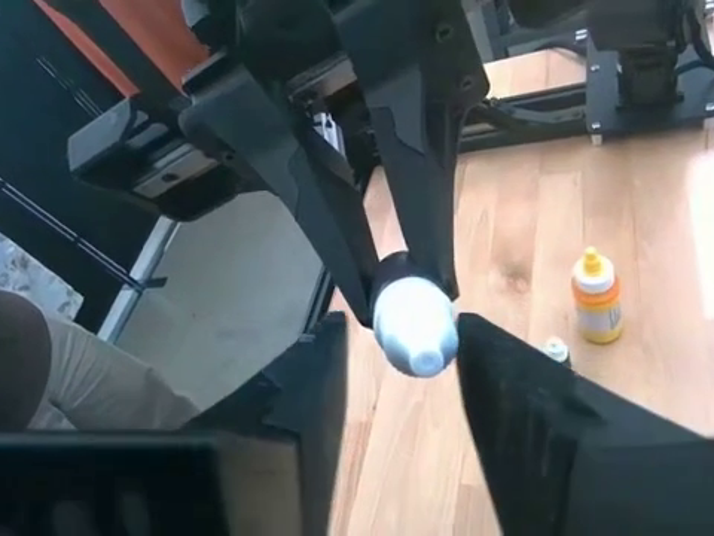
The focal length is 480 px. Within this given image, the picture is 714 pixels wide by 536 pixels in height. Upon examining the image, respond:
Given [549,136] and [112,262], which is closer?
[549,136]

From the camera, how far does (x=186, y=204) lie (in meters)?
0.191

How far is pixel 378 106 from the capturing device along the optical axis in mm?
128

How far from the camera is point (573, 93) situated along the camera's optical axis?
587 millimetres

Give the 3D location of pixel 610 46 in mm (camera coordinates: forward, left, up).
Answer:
(473, -253, 220)

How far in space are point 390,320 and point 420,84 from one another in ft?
0.215

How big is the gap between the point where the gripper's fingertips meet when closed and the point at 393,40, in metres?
0.080

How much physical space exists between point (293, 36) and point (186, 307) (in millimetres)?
1913

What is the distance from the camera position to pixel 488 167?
608 mm

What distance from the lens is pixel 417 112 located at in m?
0.125

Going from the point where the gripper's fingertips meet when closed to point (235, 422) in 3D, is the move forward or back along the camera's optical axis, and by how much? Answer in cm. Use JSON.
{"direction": "back", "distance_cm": 4.9}

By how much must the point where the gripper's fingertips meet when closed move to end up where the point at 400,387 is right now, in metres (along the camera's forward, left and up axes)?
(0.377, -0.034, -0.103)

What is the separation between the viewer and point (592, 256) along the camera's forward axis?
36.1 centimetres

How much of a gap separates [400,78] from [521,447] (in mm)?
95

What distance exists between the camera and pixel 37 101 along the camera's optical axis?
170.8 cm

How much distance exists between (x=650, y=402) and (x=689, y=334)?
0.230 ft

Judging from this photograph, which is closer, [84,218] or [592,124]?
[592,124]

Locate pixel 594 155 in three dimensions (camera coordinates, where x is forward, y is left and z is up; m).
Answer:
(0.547, -0.272, 0.129)

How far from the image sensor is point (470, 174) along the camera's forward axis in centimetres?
61.4

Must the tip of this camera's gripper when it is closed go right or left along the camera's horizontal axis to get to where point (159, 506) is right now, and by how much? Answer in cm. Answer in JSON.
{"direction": "left", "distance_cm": 2.4}

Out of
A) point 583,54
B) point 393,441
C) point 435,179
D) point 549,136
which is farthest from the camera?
point 583,54

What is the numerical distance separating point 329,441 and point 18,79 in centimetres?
208.6

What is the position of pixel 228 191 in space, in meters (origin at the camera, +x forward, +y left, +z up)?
(0.195, 0.053, 0.031)

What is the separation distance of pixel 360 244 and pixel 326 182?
2.1cm

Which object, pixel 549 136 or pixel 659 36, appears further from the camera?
pixel 549 136

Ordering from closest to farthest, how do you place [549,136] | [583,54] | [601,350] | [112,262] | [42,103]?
[601,350], [549,136], [583,54], [42,103], [112,262]

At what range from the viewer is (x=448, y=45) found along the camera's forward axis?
0.136m
